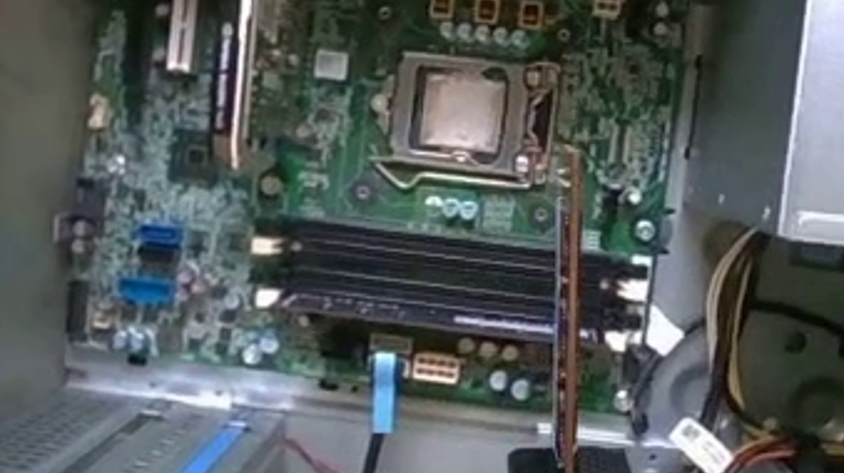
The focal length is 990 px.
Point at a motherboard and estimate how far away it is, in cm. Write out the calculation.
Position in the image: (367, 31)
Opposite edges: (97, 42), (676, 111)
Span in pixels = sqrt((676 - 97)**2 + (111 - 42)**2) = 583 px
Physical span ~ 24.3 cm
Depth = focal length * physical span / span in pixels = 990 * 24.3 / 583 = 41.3 cm
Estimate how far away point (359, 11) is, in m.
0.409
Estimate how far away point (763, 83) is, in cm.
30.1
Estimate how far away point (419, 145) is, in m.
0.405
